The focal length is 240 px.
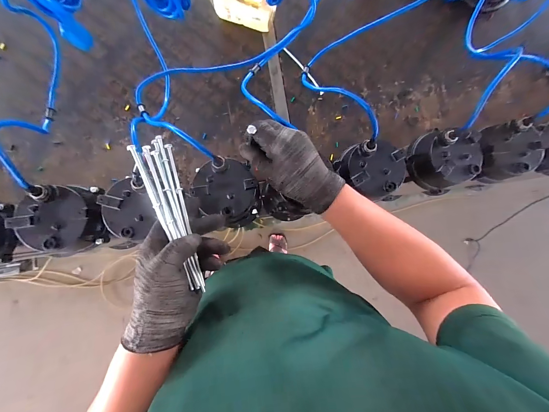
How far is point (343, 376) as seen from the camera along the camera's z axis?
206 millimetres

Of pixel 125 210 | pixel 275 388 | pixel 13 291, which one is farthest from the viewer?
pixel 13 291

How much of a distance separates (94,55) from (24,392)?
1806 millimetres

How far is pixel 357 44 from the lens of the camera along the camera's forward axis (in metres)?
0.73

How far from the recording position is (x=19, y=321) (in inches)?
50.11

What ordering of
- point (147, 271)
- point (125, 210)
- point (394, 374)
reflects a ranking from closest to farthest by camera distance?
point (394, 374), point (147, 271), point (125, 210)

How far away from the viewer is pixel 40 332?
4.310ft

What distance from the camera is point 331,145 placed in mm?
713

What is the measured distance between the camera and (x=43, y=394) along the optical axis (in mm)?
1346

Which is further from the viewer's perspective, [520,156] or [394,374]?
[520,156]

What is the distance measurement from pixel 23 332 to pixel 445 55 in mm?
2251

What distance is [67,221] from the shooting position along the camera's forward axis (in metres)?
0.40

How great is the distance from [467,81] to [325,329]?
36.28 inches

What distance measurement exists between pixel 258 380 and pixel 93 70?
805mm

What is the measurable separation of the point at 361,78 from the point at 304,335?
2.441 ft

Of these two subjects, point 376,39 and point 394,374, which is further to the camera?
point 376,39

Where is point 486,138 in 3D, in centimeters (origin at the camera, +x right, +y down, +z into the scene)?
(45.8, -14.5, 52.6)

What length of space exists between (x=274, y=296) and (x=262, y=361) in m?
0.09

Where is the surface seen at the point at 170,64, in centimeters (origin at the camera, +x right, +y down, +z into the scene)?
(-29.5, -40.0, 68.8)

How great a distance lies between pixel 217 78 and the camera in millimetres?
683

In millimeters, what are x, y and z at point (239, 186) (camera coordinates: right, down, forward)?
(-61, -35, 430)

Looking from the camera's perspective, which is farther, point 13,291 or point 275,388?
point 13,291

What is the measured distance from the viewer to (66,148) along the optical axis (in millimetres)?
644
